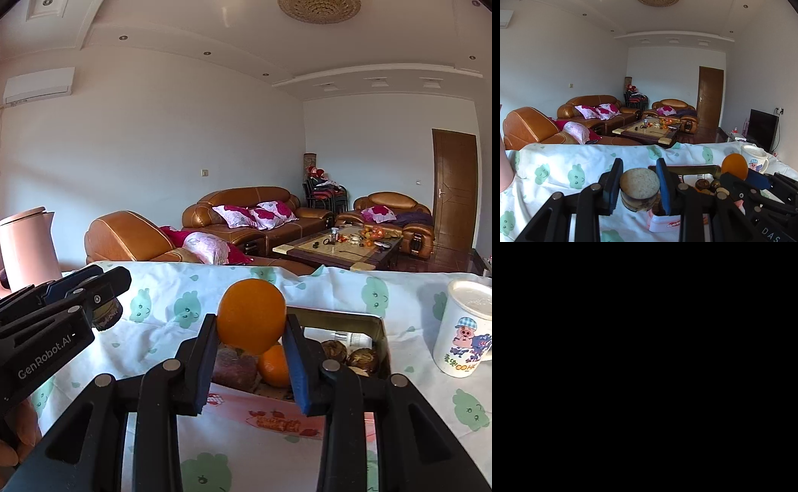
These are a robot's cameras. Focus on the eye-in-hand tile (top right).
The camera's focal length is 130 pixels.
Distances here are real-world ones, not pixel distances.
The spot at pixel x=669, y=198 and the spot at pixel x=718, y=152 sit about 38.2 centimeters from each other.
Of the orange at x=734, y=168 and the spot at pixel x=582, y=45, the shallower in depth is the orange at x=734, y=168.
Relative to the camera, the open tin at x=694, y=168 sits at a depth of 30.7 centimeters.
